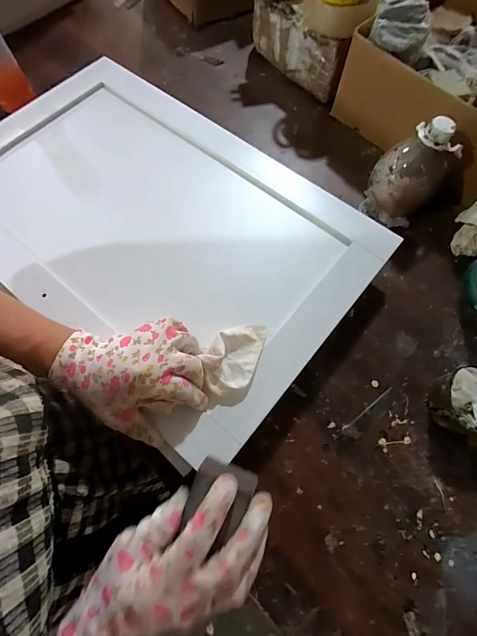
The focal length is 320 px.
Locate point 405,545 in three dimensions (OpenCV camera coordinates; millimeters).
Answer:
(175, 238, 332)

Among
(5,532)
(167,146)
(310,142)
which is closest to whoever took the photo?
(5,532)

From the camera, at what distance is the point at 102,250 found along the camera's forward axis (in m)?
0.40

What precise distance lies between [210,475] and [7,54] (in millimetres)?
707

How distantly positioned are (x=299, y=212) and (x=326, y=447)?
292 millimetres

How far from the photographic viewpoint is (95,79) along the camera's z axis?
19.73 inches

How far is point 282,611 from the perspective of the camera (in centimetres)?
31.1

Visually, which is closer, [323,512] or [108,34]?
[323,512]

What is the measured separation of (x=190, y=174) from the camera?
0.46 meters

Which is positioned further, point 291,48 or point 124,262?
point 291,48

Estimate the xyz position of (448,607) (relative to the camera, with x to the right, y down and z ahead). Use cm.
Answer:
(20.7, 28.4, 31.1)

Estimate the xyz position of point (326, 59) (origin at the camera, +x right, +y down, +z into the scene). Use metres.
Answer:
(0.137, -0.402, 0.493)

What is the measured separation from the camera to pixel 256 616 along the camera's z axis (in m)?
0.97

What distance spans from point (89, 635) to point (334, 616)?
0.744 feet

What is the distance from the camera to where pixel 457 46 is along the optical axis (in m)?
0.47

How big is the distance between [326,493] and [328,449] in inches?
1.78

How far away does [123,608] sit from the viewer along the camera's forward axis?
0.22 m

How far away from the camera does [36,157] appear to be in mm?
469

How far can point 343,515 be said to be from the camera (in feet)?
1.11

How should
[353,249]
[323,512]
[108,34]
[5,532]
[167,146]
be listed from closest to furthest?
1. [5,532]
2. [323,512]
3. [353,249]
4. [167,146]
5. [108,34]

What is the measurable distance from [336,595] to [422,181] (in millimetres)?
483

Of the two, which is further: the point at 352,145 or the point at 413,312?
the point at 352,145

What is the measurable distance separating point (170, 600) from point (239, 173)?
0.45m
